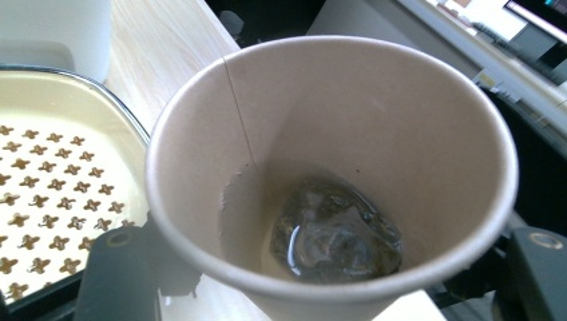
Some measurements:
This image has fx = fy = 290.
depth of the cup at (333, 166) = 14.6 cm
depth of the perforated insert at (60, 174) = 15.2 cm
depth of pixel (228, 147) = 10.8 cm
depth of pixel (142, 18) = 45.7 cm
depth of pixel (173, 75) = 39.8 cm
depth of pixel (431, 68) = 8.5 cm
